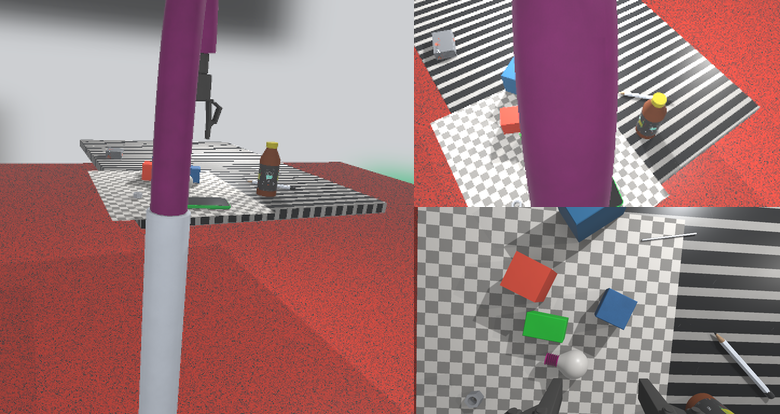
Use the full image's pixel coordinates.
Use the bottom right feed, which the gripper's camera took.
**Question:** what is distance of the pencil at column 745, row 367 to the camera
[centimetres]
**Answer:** ~27.7 cm

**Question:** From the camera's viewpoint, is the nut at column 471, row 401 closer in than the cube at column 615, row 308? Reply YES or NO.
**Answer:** NO

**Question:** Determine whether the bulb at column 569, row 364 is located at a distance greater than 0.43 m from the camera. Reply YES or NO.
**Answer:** NO

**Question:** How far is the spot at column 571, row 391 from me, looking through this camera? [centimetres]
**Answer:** ~27.4 cm

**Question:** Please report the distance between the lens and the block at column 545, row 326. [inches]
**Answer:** ~9.3 in

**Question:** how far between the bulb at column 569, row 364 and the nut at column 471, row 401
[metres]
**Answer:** ~0.161 m

